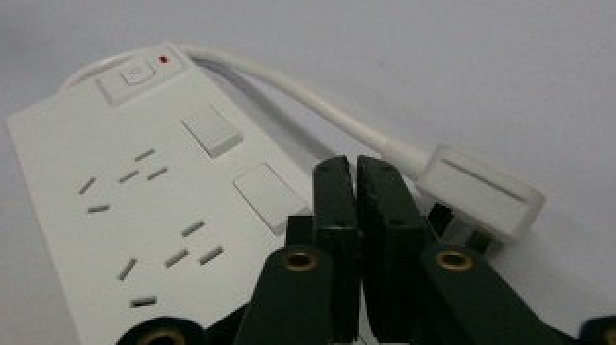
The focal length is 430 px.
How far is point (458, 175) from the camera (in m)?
0.128
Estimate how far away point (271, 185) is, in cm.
14.4
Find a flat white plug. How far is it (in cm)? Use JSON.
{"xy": [483, 195], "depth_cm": 12.4}
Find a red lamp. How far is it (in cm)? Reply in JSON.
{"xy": [163, 59], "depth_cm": 20.0}
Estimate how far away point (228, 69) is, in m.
0.234
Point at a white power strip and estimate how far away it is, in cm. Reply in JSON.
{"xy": [144, 214], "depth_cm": 14.3}
